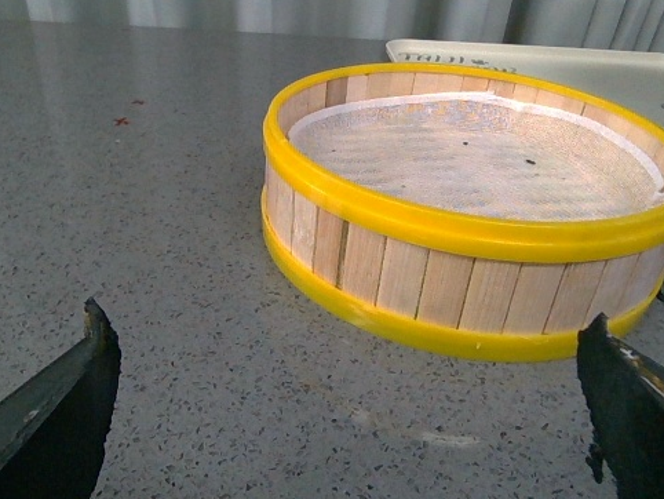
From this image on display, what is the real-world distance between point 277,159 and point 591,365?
0.18m

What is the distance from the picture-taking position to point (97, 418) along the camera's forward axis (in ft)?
0.28

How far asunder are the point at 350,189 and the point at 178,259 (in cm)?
11.0

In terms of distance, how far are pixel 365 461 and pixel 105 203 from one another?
0.22 meters

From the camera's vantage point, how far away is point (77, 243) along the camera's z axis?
28.7 cm

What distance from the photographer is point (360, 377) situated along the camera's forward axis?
0.742 feet

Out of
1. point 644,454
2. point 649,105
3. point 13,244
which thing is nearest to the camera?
point 644,454

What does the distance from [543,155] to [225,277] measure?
8.60 inches

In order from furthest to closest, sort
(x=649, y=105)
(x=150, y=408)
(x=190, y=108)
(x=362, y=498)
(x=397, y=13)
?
(x=397, y=13) > (x=649, y=105) > (x=190, y=108) > (x=150, y=408) > (x=362, y=498)

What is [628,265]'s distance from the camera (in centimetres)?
22.7

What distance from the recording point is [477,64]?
661mm

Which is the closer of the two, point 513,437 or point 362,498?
point 362,498

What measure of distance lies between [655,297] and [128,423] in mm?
259

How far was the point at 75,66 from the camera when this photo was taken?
55.1 cm

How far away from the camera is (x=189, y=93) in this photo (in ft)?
1.64

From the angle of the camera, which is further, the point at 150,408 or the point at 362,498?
the point at 150,408

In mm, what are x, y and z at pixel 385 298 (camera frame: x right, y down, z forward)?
(22, 20, 235)

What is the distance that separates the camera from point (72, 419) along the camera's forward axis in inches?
3.09

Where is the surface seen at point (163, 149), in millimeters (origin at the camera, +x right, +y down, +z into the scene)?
(-123, -73, 392)

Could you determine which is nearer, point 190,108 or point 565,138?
point 565,138

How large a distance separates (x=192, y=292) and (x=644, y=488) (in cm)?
20.8

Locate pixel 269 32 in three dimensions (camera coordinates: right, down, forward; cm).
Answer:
(-8.4, -29.0, 72.1)

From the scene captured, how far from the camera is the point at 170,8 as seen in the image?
2.292 feet
